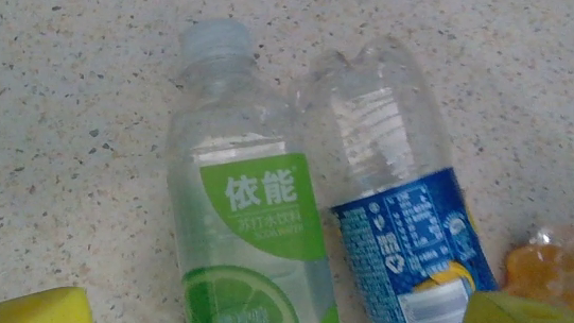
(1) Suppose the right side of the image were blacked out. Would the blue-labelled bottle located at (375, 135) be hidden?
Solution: yes
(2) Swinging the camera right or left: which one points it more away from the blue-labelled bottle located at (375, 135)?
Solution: left
